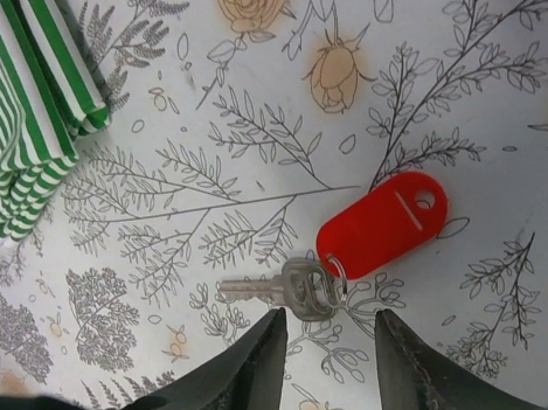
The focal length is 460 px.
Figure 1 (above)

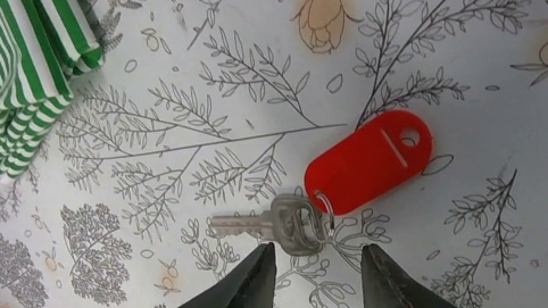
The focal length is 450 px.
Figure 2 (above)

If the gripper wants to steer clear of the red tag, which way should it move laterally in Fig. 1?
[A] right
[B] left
B
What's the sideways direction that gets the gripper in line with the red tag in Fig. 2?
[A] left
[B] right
B
